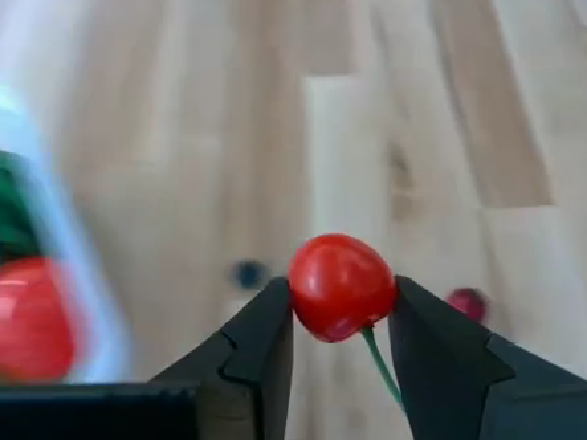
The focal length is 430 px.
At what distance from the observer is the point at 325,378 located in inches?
7.91

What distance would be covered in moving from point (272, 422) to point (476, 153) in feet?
0.716

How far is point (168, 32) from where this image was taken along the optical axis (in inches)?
12.16

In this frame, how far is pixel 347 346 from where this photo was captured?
0.206m

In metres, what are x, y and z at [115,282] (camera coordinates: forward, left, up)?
(0.231, 0.094, -0.034)

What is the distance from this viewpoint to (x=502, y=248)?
0.718ft

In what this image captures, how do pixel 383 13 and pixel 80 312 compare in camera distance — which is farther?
pixel 383 13

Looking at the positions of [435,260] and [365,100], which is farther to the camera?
[365,100]

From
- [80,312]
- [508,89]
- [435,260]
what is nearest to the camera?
[80,312]

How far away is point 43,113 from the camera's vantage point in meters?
0.287

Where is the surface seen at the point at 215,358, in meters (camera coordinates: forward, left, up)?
(0.065, 0.012, -0.021)

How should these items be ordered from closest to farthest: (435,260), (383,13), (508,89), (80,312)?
(80,312) → (435,260) → (508,89) → (383,13)

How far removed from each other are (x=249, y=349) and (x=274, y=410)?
0.042 feet

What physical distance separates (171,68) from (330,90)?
110 mm

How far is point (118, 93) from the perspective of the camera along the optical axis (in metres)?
0.289

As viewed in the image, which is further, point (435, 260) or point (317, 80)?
point (317, 80)

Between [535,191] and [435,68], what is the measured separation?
10.2cm

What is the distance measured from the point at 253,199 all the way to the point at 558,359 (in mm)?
173

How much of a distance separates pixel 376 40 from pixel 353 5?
0.124 ft

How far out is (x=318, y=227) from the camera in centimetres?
23.4

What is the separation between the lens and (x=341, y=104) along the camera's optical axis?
0.879 feet

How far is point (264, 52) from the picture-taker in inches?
11.51

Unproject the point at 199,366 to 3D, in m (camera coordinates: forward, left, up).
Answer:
(0.062, 0.014, -0.021)
